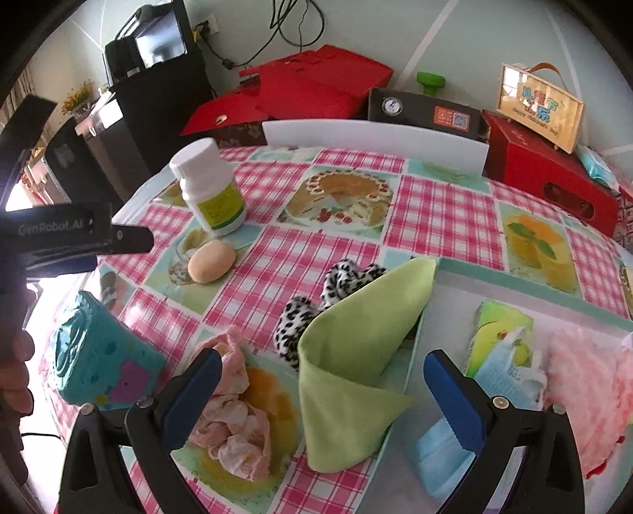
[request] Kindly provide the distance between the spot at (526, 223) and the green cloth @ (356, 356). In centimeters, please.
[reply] 26.3
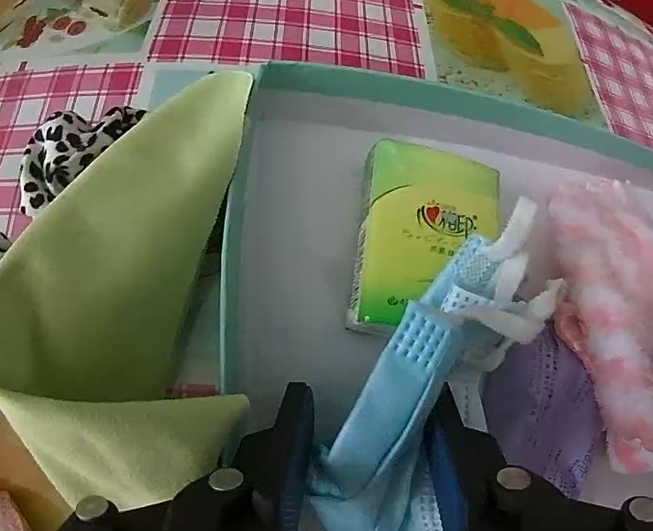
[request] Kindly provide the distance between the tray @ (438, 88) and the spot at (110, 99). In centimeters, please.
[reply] 12.7
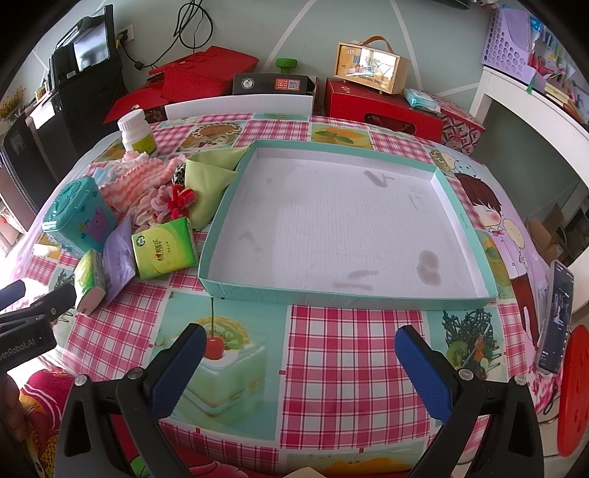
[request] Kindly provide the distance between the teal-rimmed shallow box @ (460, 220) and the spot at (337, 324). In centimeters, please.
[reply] 22.0
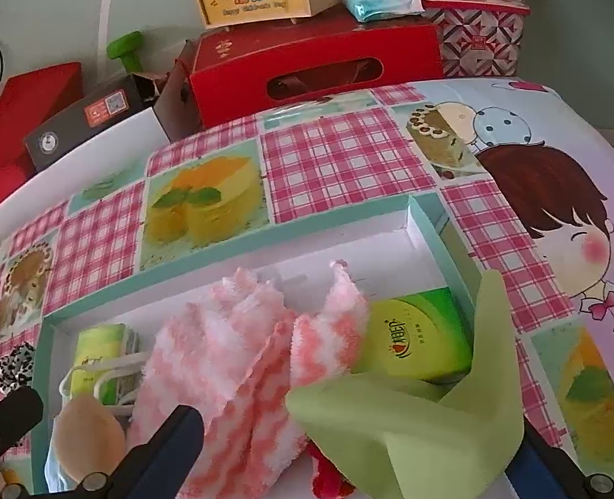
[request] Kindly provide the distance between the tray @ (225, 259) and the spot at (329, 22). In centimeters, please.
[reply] 40.2
